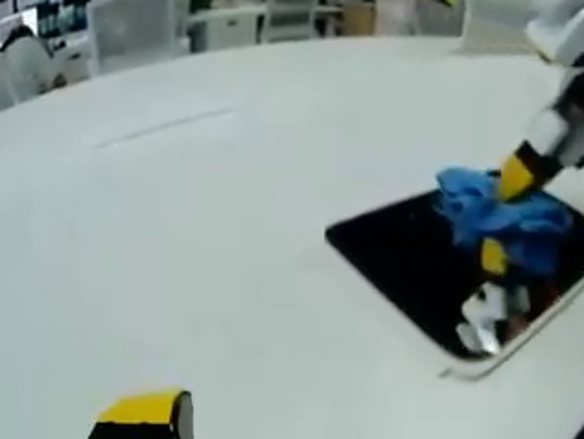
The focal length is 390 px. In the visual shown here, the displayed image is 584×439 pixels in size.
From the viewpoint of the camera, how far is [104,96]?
79.4 centimetres

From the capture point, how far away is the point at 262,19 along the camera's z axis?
118.11 inches

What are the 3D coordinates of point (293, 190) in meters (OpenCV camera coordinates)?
(0.001, -0.027, 0.375)

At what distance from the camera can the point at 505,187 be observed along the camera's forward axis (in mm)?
284

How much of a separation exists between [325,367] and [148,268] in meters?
0.16

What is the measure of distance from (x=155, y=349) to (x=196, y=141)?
33.2cm

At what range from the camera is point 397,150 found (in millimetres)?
445

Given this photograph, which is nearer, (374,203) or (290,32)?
(374,203)

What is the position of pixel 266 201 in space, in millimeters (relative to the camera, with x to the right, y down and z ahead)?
(-24, -16, 363)

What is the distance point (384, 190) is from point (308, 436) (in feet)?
0.82

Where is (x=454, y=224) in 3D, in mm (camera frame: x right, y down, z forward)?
(132, 4, 300)

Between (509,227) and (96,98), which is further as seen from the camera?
(96,98)

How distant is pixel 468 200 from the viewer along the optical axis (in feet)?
0.98

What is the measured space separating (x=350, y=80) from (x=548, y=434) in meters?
0.71

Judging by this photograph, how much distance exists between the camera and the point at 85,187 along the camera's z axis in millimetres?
423

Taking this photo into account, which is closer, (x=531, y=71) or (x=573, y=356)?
(x=573, y=356)

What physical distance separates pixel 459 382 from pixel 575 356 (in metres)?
0.08

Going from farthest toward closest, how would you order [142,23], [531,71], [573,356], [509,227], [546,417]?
1. [142,23]
2. [531,71]
3. [509,227]
4. [573,356]
5. [546,417]

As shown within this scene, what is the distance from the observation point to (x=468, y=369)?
18.9 cm

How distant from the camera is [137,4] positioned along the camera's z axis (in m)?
1.56

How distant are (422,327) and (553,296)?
0.338ft

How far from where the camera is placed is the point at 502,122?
0.53 m

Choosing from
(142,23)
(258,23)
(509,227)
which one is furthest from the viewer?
(258,23)
